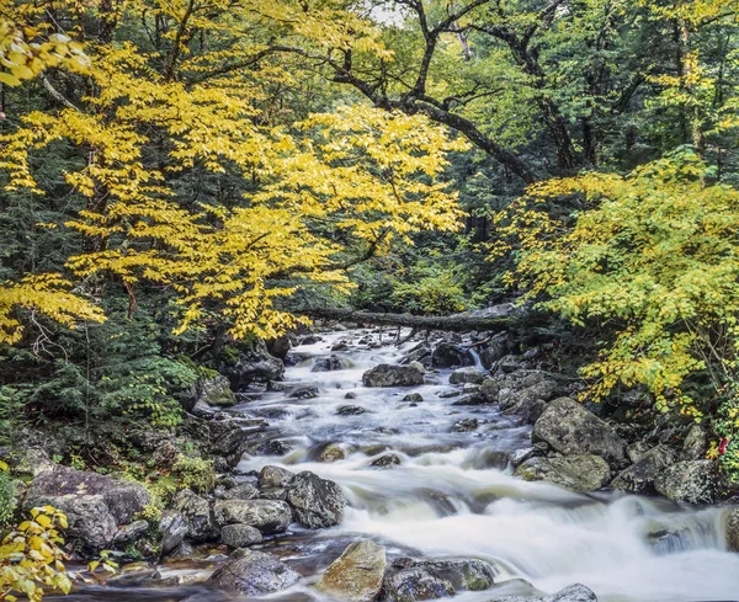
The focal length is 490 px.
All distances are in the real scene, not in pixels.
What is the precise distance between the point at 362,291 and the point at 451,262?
5920mm

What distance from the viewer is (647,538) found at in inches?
271

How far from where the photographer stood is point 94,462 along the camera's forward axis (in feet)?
24.0

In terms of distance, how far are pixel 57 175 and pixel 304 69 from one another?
5.75 metres

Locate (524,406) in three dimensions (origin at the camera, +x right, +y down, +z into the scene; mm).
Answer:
(3550, 2432, 11266)

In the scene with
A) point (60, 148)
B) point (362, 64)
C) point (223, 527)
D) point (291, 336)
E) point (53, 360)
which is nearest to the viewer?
point (223, 527)

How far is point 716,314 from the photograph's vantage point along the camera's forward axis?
750 centimetres

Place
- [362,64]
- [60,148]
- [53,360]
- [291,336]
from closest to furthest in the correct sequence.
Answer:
[53,360]
[60,148]
[362,64]
[291,336]

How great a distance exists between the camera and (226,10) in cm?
837

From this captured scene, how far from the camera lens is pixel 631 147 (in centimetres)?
1370

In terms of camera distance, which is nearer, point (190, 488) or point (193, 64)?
point (190, 488)

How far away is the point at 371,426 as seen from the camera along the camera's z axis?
11.4 metres

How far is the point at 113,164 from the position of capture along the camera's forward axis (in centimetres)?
822

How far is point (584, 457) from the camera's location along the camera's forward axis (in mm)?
8414

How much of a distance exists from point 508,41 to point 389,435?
1024cm

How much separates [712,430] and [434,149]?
6351 millimetres

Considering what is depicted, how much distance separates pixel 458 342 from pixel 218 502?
13.6 m

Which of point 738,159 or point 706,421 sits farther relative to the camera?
point 738,159

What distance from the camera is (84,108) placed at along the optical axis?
362 inches

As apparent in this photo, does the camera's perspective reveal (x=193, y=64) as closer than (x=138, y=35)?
Yes

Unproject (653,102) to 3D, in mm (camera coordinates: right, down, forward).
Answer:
(6085, -4251, 10516)

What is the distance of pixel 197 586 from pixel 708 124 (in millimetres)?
14130

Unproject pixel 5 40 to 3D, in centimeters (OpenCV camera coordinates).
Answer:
(-121, -87, 163)
